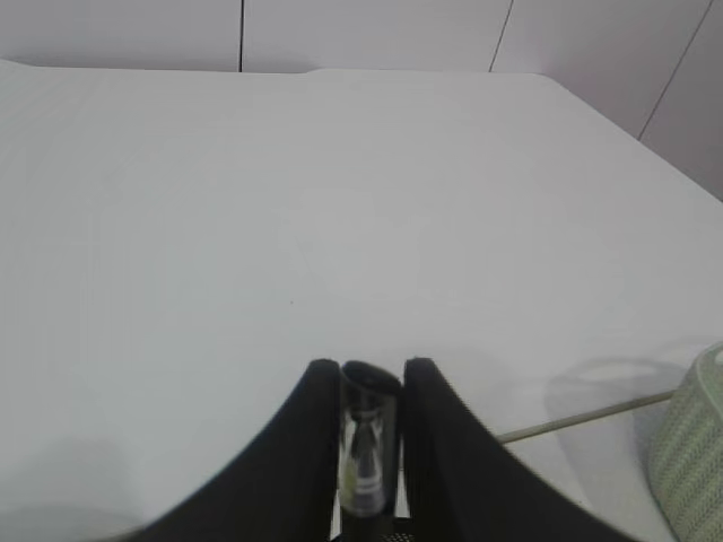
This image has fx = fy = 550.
pixel <9, 451> depth from viewpoint = 30.4 cm
nearer of pixel <563, 119> and pixel <441, 407> = Pixel <441, 407>
range to pixel <432, 376> = 10.7 cm
pixel <537, 132> distance from viewpoint = 74.7 cm
Distance (pixel <9, 451>, pixel <441, 407>) = 30.3 cm
